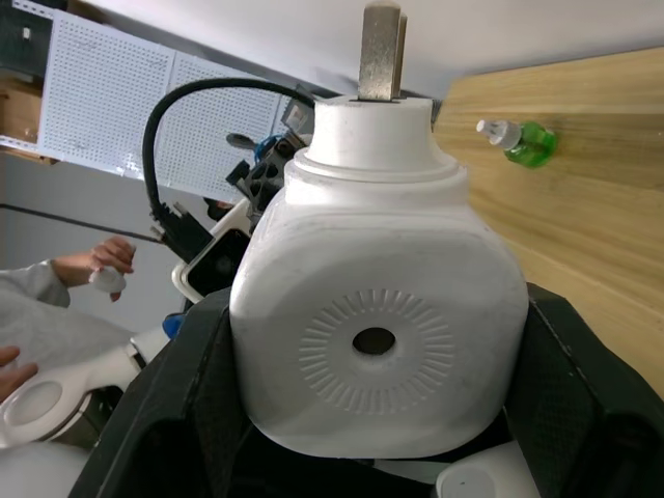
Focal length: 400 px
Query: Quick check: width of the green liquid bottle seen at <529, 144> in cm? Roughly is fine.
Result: 4 centimeters.
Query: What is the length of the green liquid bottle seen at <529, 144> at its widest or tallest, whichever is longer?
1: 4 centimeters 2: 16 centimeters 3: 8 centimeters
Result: 3
